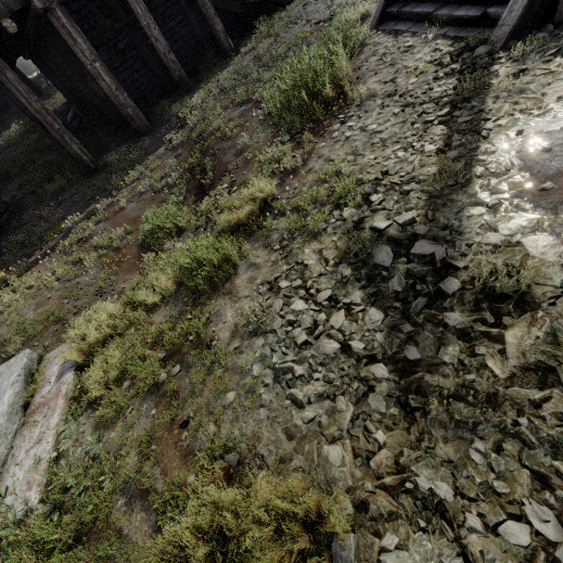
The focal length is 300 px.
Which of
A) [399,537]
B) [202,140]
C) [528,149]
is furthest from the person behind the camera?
[202,140]

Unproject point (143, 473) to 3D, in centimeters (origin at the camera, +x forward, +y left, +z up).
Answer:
(285, 130, -180)

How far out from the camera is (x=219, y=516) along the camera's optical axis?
2.22 m

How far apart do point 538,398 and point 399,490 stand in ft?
3.49

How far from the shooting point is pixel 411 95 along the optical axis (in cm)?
446

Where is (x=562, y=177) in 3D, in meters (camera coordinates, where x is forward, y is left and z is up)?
(2.64, -2.56, 0.95)

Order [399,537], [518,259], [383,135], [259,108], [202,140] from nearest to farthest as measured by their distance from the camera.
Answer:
[399,537] < [518,259] < [383,135] < [259,108] < [202,140]

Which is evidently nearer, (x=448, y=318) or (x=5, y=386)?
(x=448, y=318)

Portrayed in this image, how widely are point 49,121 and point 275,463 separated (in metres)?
12.2

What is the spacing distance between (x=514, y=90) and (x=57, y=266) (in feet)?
30.8

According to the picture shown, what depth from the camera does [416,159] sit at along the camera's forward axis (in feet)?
11.9

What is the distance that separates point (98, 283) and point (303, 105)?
559 centimetres

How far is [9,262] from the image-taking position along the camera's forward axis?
8.41m

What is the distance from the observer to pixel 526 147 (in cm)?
300

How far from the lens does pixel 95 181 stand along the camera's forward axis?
9.82m

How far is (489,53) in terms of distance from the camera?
422cm

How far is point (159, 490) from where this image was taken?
2.58 metres

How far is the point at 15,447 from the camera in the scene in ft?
12.8

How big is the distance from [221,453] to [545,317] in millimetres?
2762

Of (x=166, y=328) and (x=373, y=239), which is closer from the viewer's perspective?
(x=373, y=239)

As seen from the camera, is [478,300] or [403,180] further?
[403,180]

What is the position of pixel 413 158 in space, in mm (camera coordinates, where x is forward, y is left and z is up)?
(3641, -1642, 1542)

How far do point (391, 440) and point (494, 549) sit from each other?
70 centimetres
